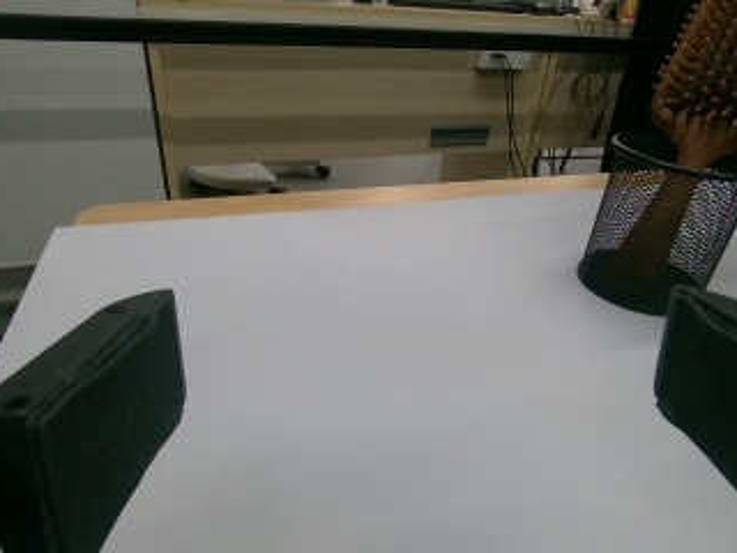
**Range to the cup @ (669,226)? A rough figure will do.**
302 millimeters

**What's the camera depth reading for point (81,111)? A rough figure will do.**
1219 millimeters

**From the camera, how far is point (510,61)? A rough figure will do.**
1521 millimeters

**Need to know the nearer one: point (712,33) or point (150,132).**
point (712,33)

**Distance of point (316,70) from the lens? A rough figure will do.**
1383 millimeters

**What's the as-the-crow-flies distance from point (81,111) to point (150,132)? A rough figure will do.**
161 millimeters

